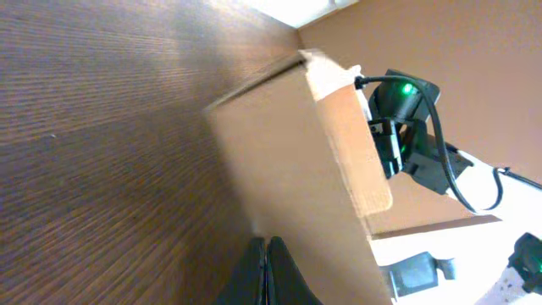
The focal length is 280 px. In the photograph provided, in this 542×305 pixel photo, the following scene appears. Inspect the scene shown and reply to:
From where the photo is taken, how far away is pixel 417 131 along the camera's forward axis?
0.360 meters

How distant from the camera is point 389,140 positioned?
0.997 ft

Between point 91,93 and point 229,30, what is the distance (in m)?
0.257

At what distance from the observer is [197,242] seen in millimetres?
205

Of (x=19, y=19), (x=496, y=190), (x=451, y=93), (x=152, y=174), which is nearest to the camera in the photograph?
(x=19, y=19)

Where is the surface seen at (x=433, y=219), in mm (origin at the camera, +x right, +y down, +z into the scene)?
(495, 201, 836)

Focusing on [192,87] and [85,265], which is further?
[192,87]

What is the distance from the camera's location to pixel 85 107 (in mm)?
157

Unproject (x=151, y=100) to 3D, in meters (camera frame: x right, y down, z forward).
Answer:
(-0.090, -0.040, 0.205)

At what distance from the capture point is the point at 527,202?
0.357m

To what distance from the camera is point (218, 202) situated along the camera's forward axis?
243 mm

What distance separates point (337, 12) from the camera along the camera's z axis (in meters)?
0.829

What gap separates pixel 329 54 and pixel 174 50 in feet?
2.311

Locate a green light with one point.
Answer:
(408, 88)

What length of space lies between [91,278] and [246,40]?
15.06 inches

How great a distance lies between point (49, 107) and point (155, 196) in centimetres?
7.7

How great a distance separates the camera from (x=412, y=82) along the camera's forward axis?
13.16 inches

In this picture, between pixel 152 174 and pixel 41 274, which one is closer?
pixel 41 274
